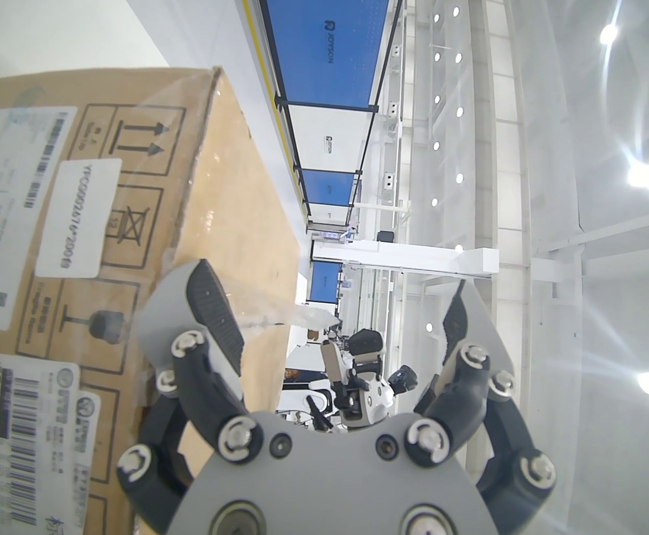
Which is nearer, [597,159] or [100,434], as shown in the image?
[100,434]

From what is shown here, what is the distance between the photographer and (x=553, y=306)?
4.18m

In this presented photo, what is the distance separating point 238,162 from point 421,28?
978.2 centimetres

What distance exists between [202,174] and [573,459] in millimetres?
5955

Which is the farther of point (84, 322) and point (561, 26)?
point (561, 26)

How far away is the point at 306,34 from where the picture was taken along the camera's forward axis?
203.9 cm

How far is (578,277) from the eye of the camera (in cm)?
378.0

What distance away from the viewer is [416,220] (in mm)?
6804

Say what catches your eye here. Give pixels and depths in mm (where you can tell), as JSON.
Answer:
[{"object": "tape", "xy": [276, 315]}, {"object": "box", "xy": [147, 201], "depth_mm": 99}]

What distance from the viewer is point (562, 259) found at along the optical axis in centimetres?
406.0

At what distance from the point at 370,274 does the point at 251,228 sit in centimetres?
711.3

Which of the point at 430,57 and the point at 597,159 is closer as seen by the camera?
the point at 597,159

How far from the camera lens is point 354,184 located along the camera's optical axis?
442.2cm

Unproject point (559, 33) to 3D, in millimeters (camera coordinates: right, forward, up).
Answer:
(4142, 3725, 4171)

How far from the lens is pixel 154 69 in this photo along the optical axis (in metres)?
0.11

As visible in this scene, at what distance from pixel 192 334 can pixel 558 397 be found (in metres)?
5.89

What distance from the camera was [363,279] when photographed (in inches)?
280.09

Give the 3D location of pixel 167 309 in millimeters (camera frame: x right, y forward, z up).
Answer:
(-51, 83, -14)
